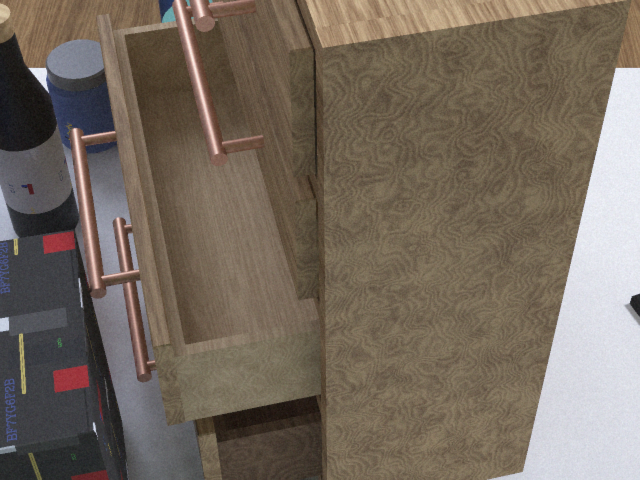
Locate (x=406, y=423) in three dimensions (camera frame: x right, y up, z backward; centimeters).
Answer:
(5.9, -12.5, -79.2)

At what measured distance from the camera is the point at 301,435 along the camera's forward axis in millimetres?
818

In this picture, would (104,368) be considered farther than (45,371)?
Yes

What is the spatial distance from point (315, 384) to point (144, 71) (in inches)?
13.22

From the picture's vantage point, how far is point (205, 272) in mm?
856

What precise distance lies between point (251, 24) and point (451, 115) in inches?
6.33

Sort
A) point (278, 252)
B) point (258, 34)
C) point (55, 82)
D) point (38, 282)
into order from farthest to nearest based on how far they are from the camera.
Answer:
point (55, 82)
point (278, 252)
point (38, 282)
point (258, 34)

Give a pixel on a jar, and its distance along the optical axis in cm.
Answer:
(80, 91), 106.1 cm

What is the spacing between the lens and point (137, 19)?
2.437 meters

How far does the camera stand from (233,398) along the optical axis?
0.766 m

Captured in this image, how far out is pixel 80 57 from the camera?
3.509 feet

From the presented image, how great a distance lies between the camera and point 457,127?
1.948 ft

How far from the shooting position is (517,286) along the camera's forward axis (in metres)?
0.706

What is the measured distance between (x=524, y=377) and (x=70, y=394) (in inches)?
12.04

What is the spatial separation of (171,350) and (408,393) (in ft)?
0.533

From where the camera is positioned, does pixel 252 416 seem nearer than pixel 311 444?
No

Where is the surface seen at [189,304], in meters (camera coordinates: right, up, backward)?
(-0.094, -0.046, -0.836)

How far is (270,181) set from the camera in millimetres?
736
